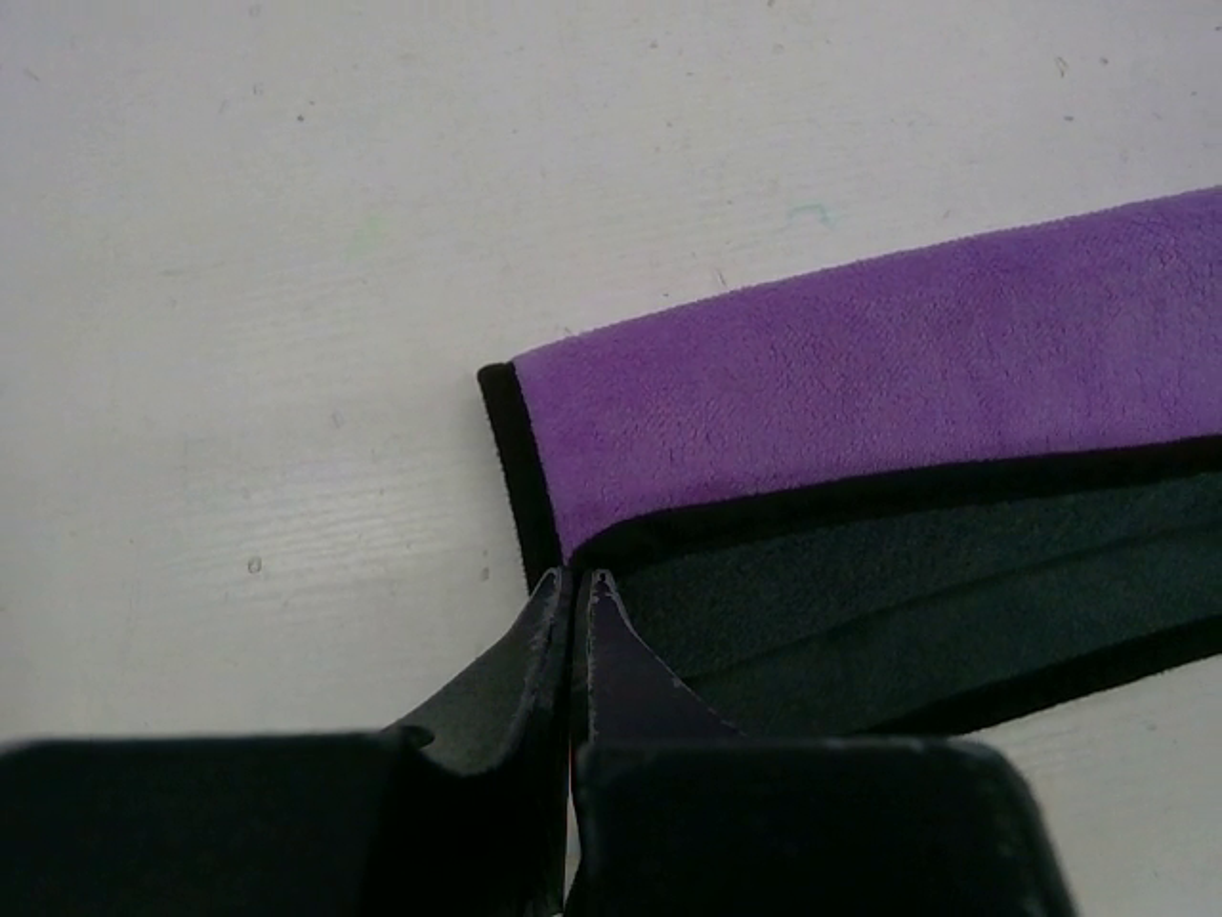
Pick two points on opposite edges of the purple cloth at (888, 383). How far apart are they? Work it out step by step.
True span ≈ 6.1 cm
Opposite edges: (864, 262), (905, 466)
Span in the image = √((905 − 864)² + (466 − 262)²) = 208 px
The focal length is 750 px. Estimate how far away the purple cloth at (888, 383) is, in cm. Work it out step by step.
Depth = focal length × true span ÷ span in the image = 750 × 6.1 ÷ 208 = 22.0 cm
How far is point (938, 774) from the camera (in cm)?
3.3
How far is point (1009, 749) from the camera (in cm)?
20.1
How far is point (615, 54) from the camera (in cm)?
24.8
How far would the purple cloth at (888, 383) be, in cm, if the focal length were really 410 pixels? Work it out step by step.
Depth = focal length × true span ÷ span in the image = 410 × 6.1 ÷ 208 = 12.0 cm
